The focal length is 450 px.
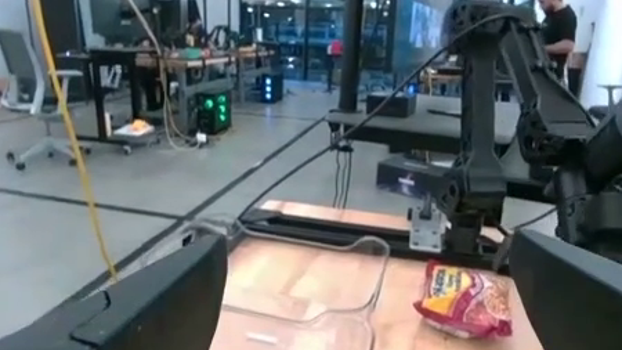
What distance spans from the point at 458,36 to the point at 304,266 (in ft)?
1.355

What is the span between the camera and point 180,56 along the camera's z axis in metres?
4.596

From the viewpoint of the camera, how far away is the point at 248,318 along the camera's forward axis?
1.844 ft

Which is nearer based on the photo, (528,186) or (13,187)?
(528,186)

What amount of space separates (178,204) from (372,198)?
139.6cm

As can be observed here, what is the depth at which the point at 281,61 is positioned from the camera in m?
5.928

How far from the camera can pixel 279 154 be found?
14.191 feet

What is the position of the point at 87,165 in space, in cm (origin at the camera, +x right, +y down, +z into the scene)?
(-189.9, -8.3, 385.1)

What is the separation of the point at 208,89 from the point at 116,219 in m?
2.492

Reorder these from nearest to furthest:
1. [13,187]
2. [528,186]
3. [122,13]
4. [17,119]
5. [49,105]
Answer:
[528,186] < [13,187] < [49,105] < [122,13] < [17,119]

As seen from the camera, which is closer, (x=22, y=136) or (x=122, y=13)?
(x=122, y=13)

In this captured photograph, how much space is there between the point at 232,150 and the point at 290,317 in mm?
3945

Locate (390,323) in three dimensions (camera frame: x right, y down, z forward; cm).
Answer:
(10.0, 18.6, 56.4)

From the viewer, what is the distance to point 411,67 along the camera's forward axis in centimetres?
115.4

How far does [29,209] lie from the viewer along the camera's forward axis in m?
2.954

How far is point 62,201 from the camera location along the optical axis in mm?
3096

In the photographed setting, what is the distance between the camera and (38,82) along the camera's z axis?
11.700 feet

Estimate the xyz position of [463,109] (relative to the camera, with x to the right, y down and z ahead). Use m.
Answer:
(0.235, -0.100, 0.679)

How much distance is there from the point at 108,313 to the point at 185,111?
15.964 feet

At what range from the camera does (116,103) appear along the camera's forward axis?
4.877 m

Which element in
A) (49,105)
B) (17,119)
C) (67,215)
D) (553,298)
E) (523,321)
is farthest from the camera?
(17,119)

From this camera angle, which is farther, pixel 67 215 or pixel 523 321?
pixel 67 215

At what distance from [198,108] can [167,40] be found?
756mm
